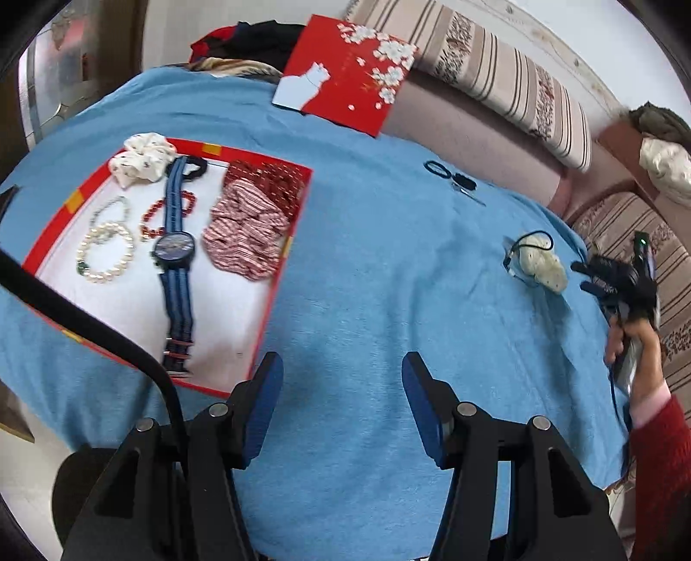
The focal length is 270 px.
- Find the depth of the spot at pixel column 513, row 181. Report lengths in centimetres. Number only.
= 57.1
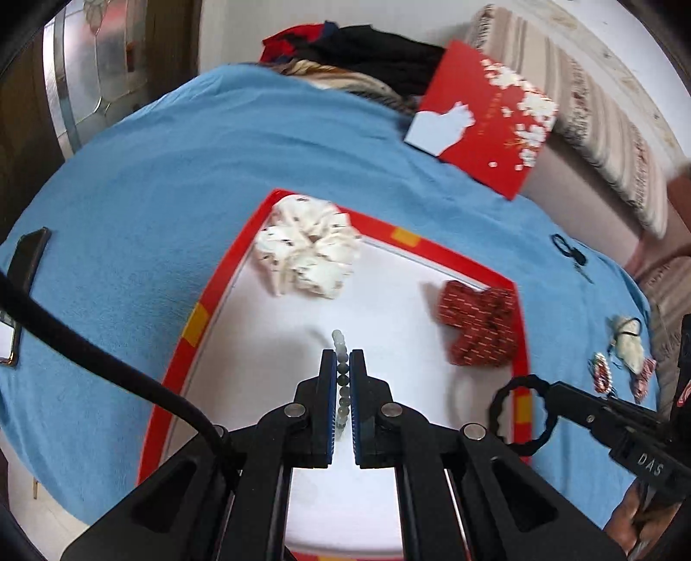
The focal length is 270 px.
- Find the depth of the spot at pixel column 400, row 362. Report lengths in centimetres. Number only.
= 19.1
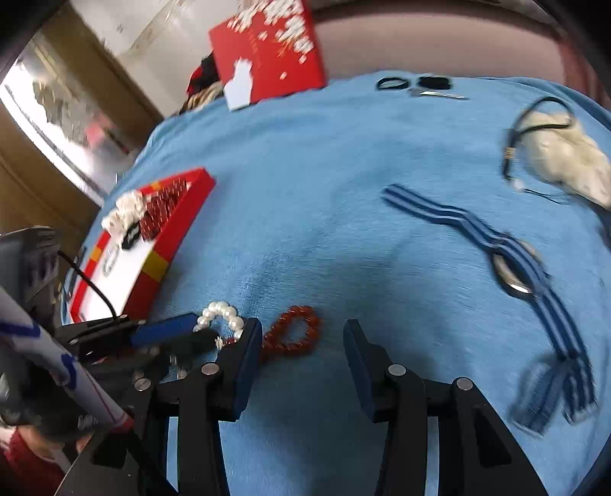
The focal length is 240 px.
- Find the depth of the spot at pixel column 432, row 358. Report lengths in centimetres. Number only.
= 10.3
